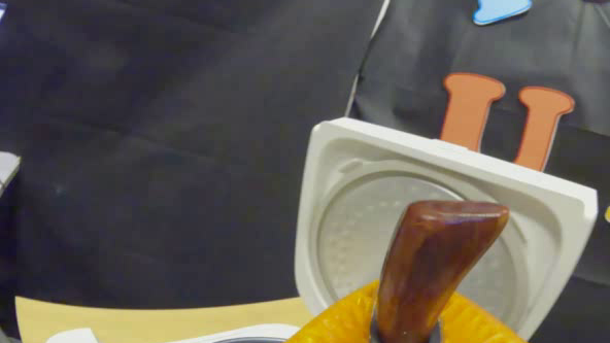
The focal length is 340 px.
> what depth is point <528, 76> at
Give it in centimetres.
About 61.4 cm
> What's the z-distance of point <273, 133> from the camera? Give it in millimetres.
About 1025 mm
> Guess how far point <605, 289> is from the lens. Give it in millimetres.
About 479 mm
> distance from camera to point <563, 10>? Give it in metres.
About 0.542 m
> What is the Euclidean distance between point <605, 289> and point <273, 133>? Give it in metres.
About 1.037 m
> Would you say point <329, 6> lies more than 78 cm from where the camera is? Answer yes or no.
Yes
